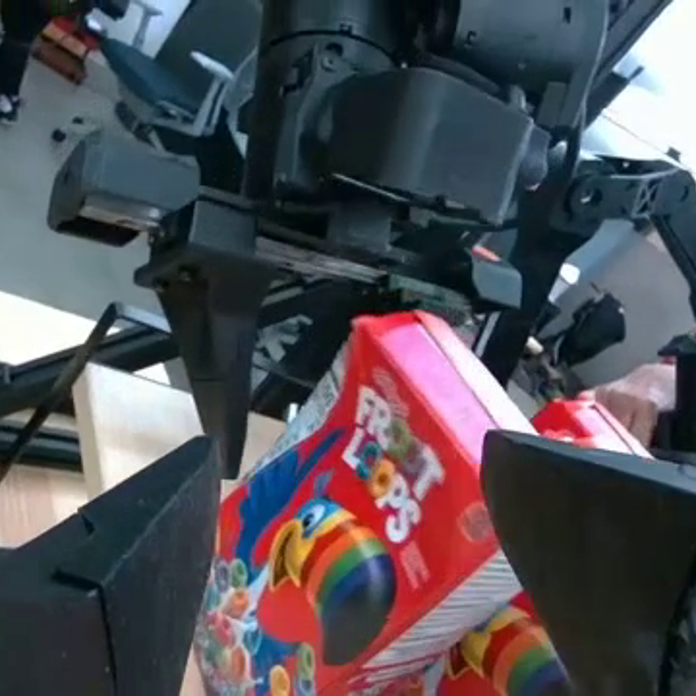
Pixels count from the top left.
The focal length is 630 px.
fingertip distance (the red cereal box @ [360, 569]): 3 in
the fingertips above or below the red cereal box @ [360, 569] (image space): above
